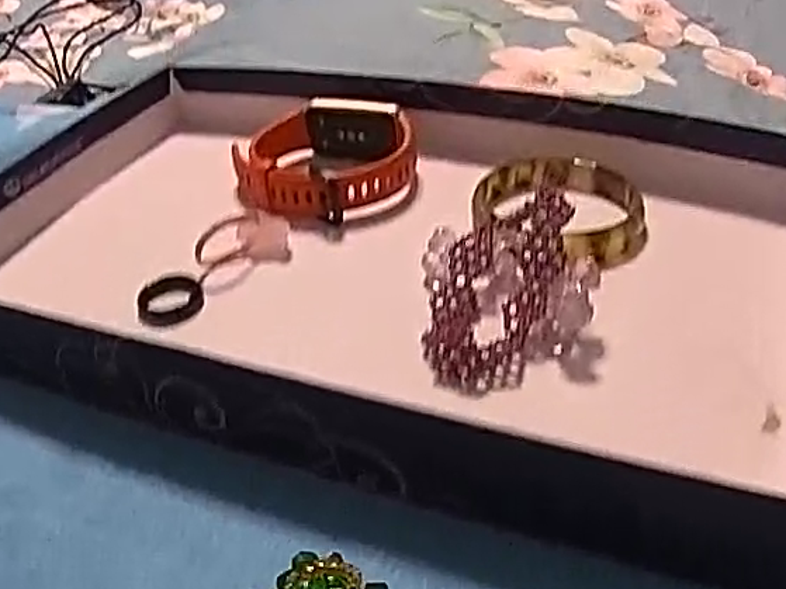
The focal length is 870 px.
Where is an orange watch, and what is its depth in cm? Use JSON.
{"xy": [318, 180], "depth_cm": 29.9}
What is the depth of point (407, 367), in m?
0.245
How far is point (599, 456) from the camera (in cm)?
16.7
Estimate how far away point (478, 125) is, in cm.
32.7
